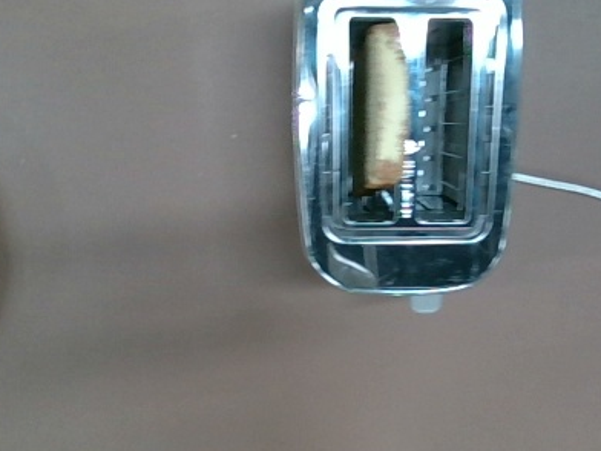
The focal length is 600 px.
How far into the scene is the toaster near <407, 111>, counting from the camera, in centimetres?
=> Approximately 41.1 cm.
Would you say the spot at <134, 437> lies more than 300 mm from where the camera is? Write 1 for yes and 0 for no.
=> 1
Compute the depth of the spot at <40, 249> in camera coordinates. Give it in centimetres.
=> Approximately 62.5 cm.
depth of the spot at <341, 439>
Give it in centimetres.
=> Approximately 64.7 cm.
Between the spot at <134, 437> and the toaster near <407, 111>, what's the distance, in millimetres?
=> Approximately 475 mm.
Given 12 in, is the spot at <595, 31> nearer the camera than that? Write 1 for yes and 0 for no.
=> 0
